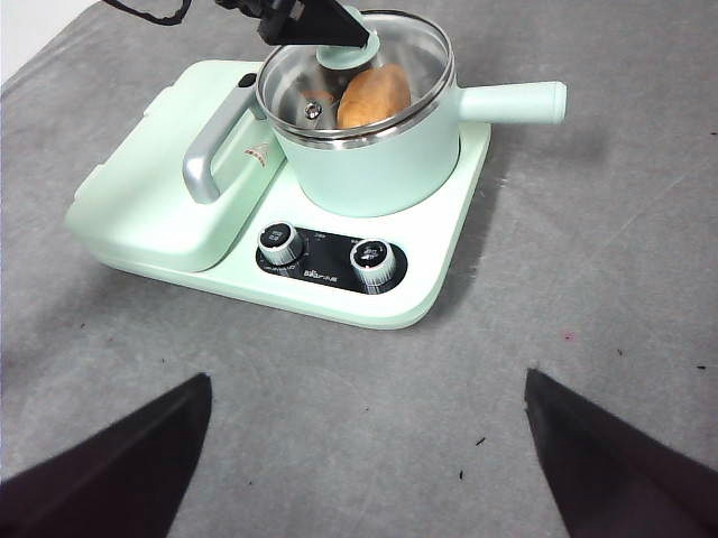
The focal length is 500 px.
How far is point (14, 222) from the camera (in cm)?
62.2
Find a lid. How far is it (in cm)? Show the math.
Position in the image: (415, 47)
Edge pixels: (268, 115), (447, 39)
Span in the image = sqrt((447 - 268)^2 + (115 - 39)^2) = 194 px
True span: about 15.2 cm
Distance from the camera = focal length * true span / span in the image = 500 * 15.2 / 194 = 39.2 cm
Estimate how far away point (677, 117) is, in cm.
49.4
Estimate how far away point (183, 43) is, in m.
0.792
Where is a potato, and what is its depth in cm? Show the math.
Position in the image: (377, 94)
Edge pixels: (340, 103), (408, 86)
Span in the image = sqrt((408 - 340)^2 + (103 - 86)^2) = 70 px
True span: about 5.6 cm
Distance from the camera = focal length * true span / span in the image = 500 * 5.6 / 70 = 40.0 cm
